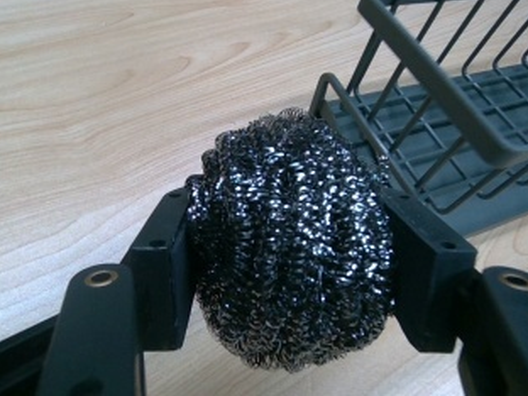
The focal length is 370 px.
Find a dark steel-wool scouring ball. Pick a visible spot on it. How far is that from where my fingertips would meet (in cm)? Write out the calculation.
Where the fingertips would meet: at (280, 217), depth ≈ 11.4 cm
Dark steel-wool scouring ball: at (290, 231), depth ≈ 7.2 cm
Forward = object depth - fingertip depth = 7.2 - 11.4 = -4.2 cm
Right of the fingertips ≈ -0.1 cm
Down from the fingertips ≈ 0.0 cm
Total distance = √(forward² + right² + down²) = √((-4.2)² + (-0.1)² + 0.0²) = 4.2 cm
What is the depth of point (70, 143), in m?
0.212
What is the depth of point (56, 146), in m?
0.209
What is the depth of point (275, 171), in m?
0.078
